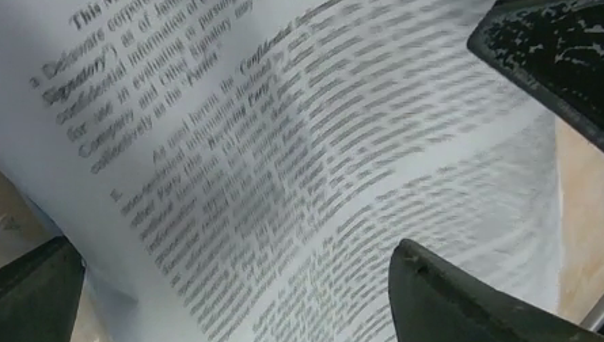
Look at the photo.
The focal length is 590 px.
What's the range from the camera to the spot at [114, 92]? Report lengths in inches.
About 5.4 inches

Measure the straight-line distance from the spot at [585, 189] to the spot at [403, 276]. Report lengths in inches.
About 8.6 inches

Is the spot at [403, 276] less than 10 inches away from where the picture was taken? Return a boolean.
True

